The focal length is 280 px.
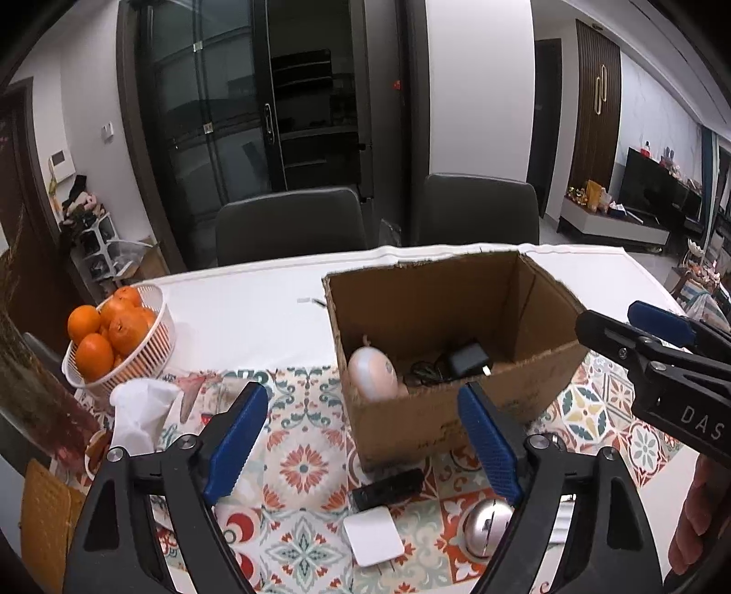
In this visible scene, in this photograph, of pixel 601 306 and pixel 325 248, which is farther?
pixel 325 248

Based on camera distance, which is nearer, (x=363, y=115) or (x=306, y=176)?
(x=363, y=115)

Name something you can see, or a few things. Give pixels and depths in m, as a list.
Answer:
- pinkish egg-shaped toy (373,373): 0.265 m
- patterned tablecloth (302,466): 0.262 m
- black charger (466,359): 0.309 m
- cardboard box (411,421): 0.179 m
- black remote (389,489): 0.215 m

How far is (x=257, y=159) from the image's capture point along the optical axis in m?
1.203

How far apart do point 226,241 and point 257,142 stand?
872mm

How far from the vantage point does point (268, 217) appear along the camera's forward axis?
1.971 feet

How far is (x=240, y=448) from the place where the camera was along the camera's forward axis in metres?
0.082

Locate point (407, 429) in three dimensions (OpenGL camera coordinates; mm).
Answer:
(33, -86, -188)

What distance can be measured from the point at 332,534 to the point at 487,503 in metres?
0.150

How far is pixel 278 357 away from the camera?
37.9cm

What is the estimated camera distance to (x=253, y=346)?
398 millimetres

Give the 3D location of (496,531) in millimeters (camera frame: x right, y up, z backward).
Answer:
(120, -196, -171)

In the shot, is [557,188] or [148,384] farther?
[557,188]

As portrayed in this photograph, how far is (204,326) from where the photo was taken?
0.437m

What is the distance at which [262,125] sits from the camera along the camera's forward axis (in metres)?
1.071

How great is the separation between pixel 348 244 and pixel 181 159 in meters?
1.249

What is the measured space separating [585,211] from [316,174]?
220.3 centimetres

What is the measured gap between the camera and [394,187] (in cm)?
147.6
